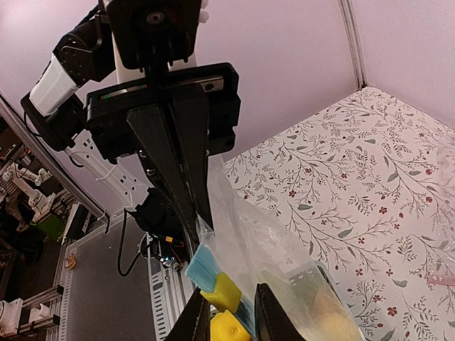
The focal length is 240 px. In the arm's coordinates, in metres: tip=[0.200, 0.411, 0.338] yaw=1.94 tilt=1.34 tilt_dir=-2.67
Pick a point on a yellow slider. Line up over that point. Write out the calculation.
Yellow slider: at (226, 328)
Going straight down, the gripper lands at: (231, 292)
Gap right in the image ≈ -0.104 m
Gap up in the image ≈ 0.039 m, after correcting for the viewing angle (in raw pixels, the point is below the landing spot)
Image right, in the arm's axes = (cos(yaw), sin(yaw)) = (cos(1.94), sin(1.94)) = (-0.361, 0.933)
Image up, in the arm's axes = (-sin(yaw), cos(yaw)) = (-0.933, -0.361)
Move = gap right × image right + gap up × image up = -0.104 × (-0.361, 0.933) + 0.039 × (-0.933, -0.361) = (0.001, -0.111) m
Target = tip + move = (0.200, 0.411) + (0.001, -0.111) = (0.201, 0.300) m
Length of the move = √(0.001² + (-0.111)²) = 0.111 m
Lined up before the move (within 0.02 m)? 0.111 ≥ 0.02, so no
